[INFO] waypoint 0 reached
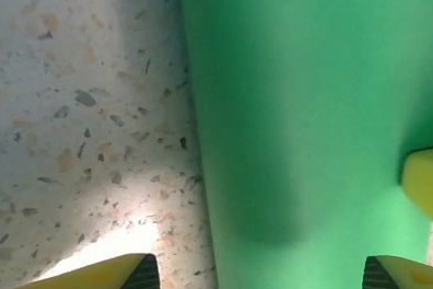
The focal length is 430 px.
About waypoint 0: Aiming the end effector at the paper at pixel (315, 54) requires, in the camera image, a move up.
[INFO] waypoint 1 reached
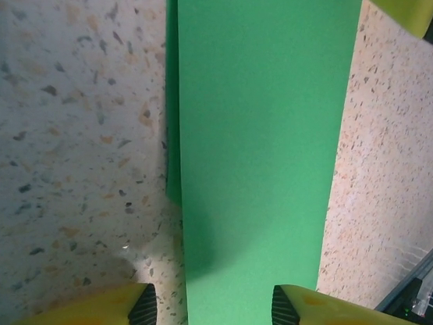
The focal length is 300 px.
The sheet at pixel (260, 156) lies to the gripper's right.
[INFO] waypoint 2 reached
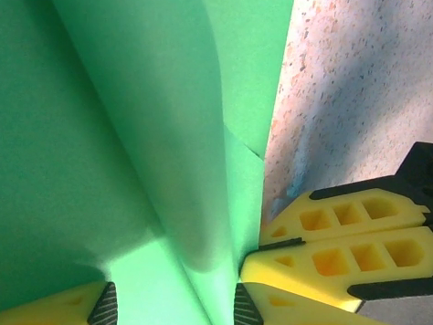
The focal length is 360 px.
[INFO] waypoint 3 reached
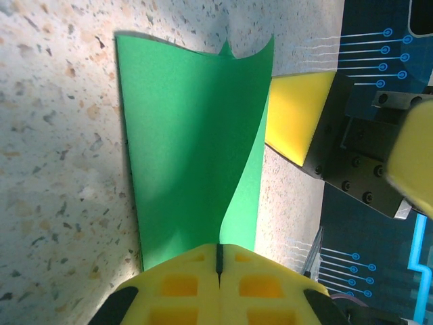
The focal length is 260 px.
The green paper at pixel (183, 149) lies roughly four centimetres from the fingertips.
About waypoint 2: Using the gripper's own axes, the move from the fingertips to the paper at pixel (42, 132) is two centimetres to the left, five centimetres up and one centimetre back.
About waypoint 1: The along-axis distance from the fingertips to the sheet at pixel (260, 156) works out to four centimetres.
